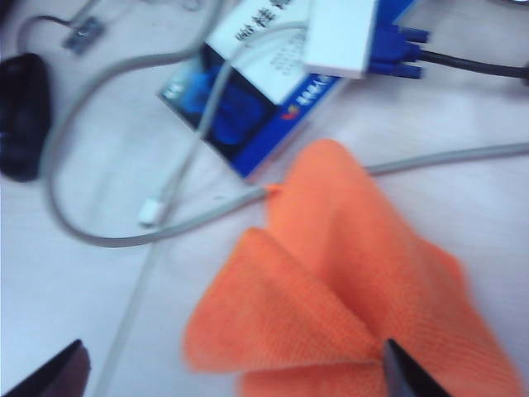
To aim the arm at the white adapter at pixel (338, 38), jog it 4.9 centimeters right and 4.2 centimeters up.
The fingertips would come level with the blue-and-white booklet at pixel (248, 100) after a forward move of 19.9 centimeters.
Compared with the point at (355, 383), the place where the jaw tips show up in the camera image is higher.
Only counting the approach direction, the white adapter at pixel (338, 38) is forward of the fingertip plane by 20.0 centimeters.
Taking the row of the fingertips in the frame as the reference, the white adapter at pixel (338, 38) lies above it.
